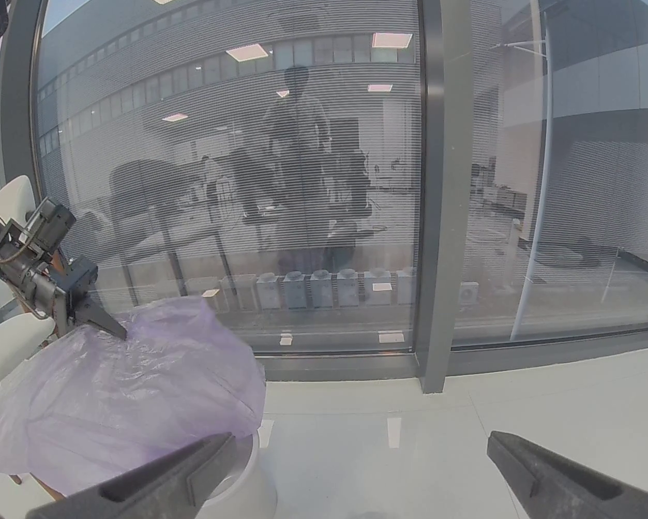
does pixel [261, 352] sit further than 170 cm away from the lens no
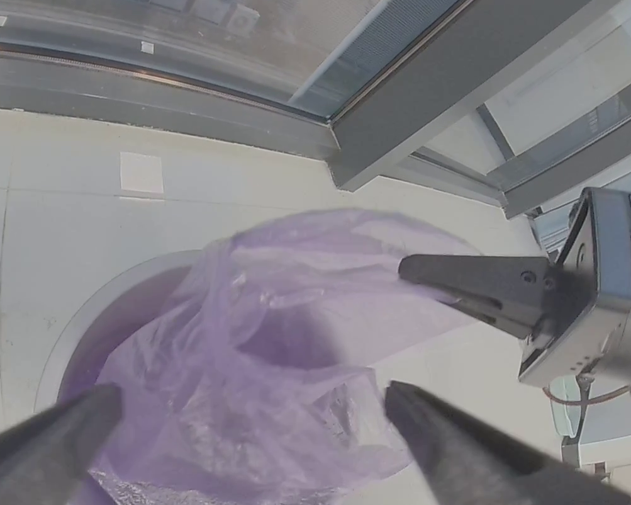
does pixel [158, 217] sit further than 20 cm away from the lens yes
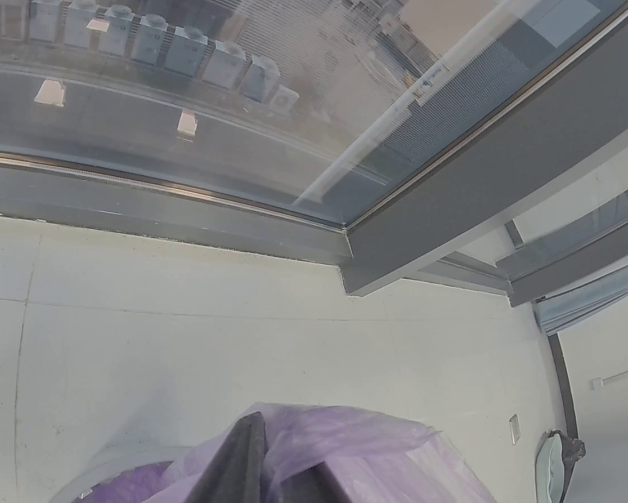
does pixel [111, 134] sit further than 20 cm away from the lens yes
